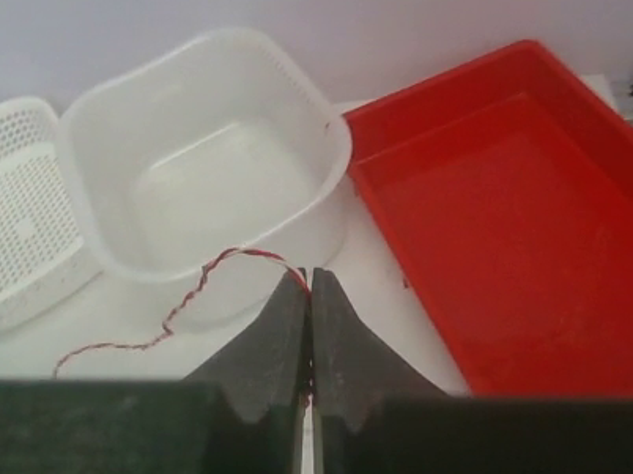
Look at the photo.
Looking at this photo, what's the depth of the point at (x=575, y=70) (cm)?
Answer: 82.6 cm
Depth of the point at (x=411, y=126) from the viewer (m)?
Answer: 0.795 m
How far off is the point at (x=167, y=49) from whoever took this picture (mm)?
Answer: 824 mm
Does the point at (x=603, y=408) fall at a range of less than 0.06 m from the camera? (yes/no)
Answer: yes
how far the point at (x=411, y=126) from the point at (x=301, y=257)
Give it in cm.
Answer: 25.2 cm
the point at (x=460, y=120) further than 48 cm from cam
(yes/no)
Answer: yes
